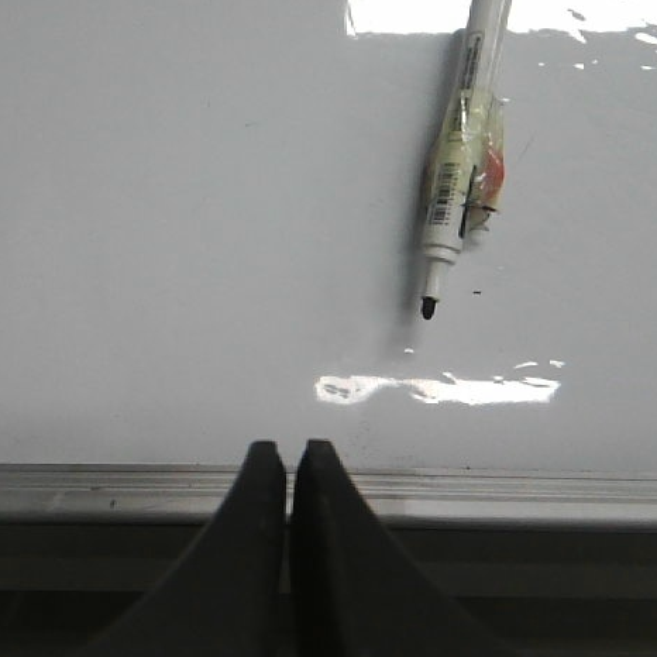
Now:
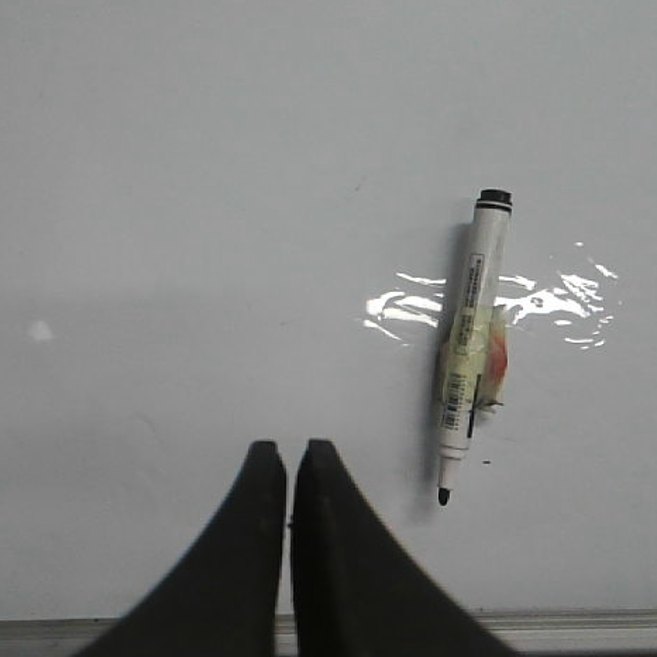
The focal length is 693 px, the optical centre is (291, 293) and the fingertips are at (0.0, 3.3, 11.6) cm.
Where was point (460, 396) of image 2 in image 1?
[453, 186]
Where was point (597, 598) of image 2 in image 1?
[605, 459]
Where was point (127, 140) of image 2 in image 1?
out of view
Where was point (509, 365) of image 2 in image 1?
[506, 180]
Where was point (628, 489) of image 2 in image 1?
[639, 331]
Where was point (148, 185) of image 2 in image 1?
out of view
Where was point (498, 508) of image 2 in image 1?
[490, 345]
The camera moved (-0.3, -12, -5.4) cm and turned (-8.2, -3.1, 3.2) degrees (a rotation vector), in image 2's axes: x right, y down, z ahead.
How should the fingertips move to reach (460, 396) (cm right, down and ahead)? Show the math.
In image 1: (453, 186)
Lens distortion: small
Without the rotation = (453, 186) rotated by (8.2, 3.1, -3.2) degrees = (490, 69)
Parallax in y = 69 - 396 = -327 px
Pixels from centre = 69 - 293 = -224 px
Depth = (focal length * move down - pixels from centre * move ahead) / parallax = (693 * (-12) - (-224) * (-5.4)) / (-327) = (-8316 - 1209.6) / (-327) = -9525.6 / (-327) = 29.1 cm
Right of the camera = (x - centre x) * depth / focal length = (460 - 291) * 29.1 / 693 = 7.1 cm
Down from the camera = (y - centre y) * depth / focal length = (396 - 293) * 29.1 / 693 = 4.3 cm
From the fingertips = (right, down, depth) - fingertips = (7.1, 4.3, 29.1) - (0.0, 3.3, 11.6) = (7.1, 1.0, 17.5) cm
Between the fingers? no
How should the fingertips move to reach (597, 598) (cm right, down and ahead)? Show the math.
In image 1: (605, 459)
Lens distortion: small
Without the rotation = (605, 459) rotated by (8.2, 3.1, -3.2) degrees = (650, 341)
Parallax in y = 341 - 598 = -257 px
Pixels from centre = 341 - 293 = 48 px
Depth = (focal length * move down - pixels from centre * move ahead) / parallax = (693 * (-12) - 48 * (-5.4)) / (-257) = (-8316 - (-259.2)) / (-257) = -8056.8 / (-257) = 31.3 cm
Right of the camera ~ 13.7 cm
Down from the camera ~ 13.7 cm
From the fingertips = (right, down, depth) - fingertips = (13.7, 13.7, 31.3) - (0.0, 3.3, 11.6) = (13.7, 10.4, 19.7) cm
Between the fingers? no
